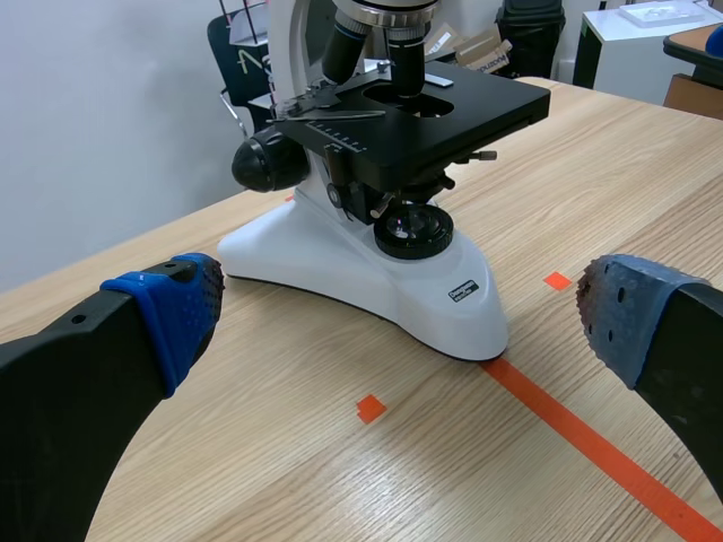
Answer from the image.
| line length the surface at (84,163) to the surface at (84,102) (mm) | 168 |
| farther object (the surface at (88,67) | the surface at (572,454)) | surface at (88,67) |
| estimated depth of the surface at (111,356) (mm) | 79 |
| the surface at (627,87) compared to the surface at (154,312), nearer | surface at (154,312) |
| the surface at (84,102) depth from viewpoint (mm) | 1216 |
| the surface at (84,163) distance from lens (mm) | 1272 |
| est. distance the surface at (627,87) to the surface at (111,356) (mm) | 2044 |
